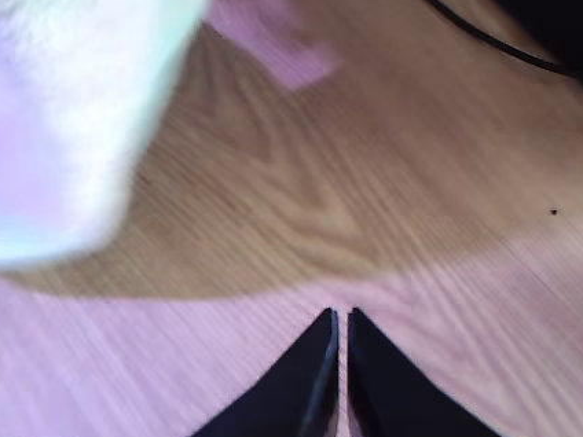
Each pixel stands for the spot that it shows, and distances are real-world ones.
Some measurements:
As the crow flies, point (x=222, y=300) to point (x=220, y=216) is 40 mm.
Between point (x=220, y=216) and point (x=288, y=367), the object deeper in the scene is point (x=220, y=216).
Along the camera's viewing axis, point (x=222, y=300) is 273 mm out.
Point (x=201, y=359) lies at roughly 262 mm from the camera.
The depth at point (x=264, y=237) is 286 mm.
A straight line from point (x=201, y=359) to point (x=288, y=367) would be 167 mm long.
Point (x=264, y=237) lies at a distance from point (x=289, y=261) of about 17 mm.
